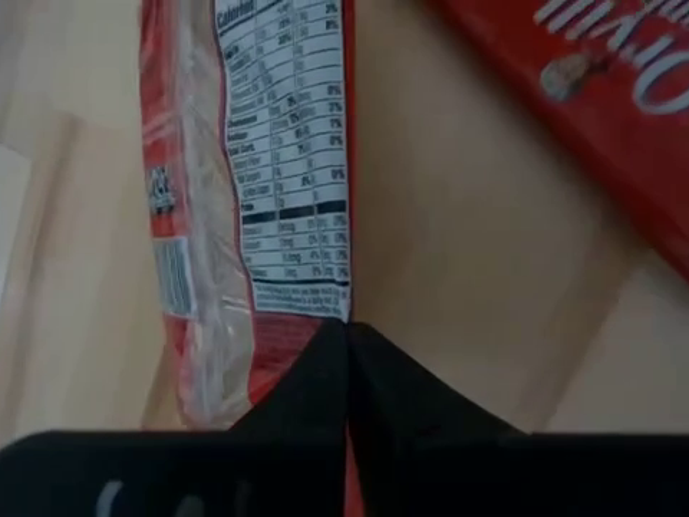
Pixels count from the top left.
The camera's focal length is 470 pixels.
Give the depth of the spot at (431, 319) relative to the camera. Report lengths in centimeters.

15.6

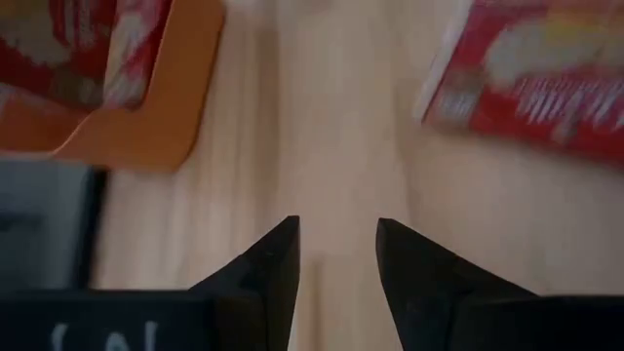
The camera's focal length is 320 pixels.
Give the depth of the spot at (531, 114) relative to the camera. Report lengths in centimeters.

19.5

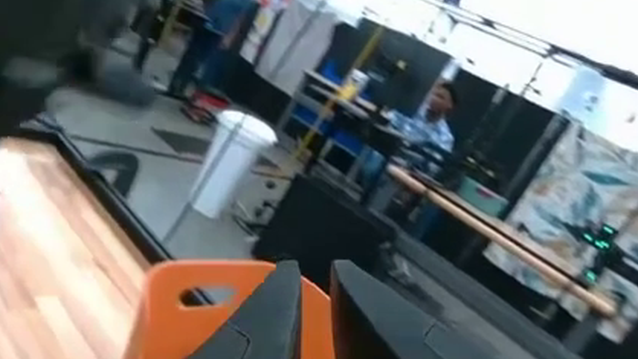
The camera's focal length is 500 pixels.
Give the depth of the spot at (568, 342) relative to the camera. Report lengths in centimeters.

257.2

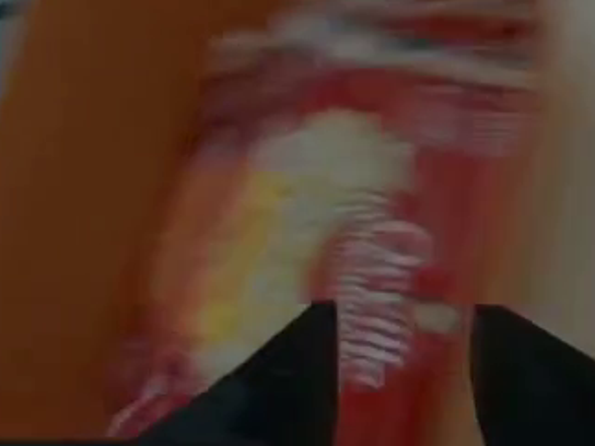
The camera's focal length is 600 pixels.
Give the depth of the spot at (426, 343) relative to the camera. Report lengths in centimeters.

20.7

